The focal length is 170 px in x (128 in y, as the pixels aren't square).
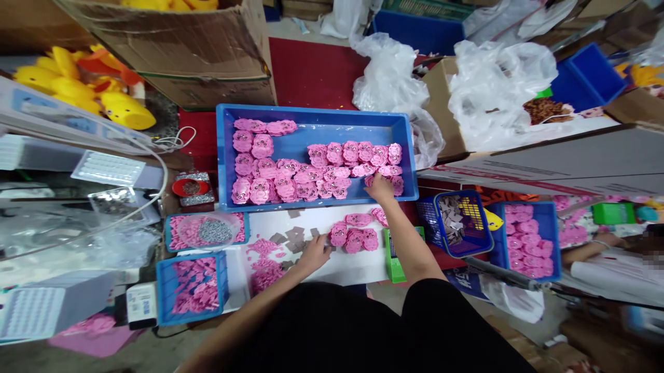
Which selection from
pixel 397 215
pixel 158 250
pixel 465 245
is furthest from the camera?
pixel 465 245

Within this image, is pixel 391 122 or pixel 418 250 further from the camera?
pixel 391 122

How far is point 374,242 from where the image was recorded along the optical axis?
1.908ft

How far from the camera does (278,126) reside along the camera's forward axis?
559mm

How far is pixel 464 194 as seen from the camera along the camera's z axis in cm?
59.3

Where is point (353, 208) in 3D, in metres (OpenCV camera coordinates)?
(0.064, 0.109, 0.623)

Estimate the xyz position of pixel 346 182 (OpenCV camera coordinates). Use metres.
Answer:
(0.034, -0.019, 0.581)

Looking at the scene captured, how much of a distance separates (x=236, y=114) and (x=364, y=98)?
1.444 ft

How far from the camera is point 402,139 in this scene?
60.0cm

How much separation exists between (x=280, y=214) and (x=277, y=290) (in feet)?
0.890

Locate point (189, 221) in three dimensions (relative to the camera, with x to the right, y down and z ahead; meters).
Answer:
(-0.411, 0.130, 0.470)

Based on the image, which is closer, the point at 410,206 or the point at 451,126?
the point at 451,126

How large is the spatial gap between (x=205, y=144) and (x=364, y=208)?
0.610 metres

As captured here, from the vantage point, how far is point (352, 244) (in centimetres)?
57.1

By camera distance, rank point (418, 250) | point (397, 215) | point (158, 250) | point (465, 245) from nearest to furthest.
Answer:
point (418, 250)
point (397, 215)
point (158, 250)
point (465, 245)

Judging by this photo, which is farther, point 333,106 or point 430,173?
point 333,106

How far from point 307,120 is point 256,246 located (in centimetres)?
58.3

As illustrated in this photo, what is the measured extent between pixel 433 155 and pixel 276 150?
558 mm

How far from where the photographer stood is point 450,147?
1.888 ft

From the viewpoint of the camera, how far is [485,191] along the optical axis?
740 mm

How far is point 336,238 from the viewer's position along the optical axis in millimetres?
562

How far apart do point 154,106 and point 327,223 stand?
0.717 meters

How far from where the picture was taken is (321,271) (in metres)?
0.580
